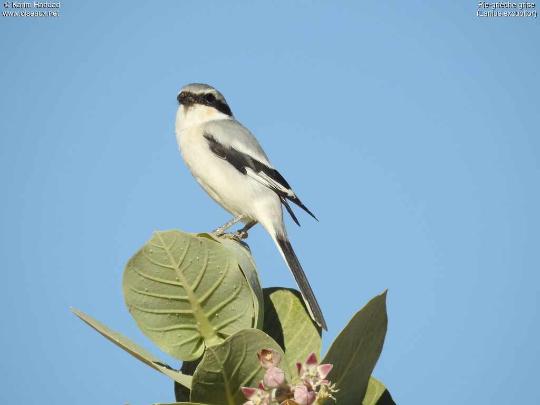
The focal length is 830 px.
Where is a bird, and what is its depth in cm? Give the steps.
Pixel: (238, 174)
Opposite edges: (183, 87), (326, 329)
Size in the image = sqrt((326 - 183)**2 + (329 - 87)**2) = 281 px
Actual size ~ 24.0 cm
Depth = focal length * actual size / size in the image = 830 * 24.0 / 281 = 70.9 cm
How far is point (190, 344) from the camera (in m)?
0.42
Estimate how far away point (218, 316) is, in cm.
41.8
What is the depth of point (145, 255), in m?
0.41
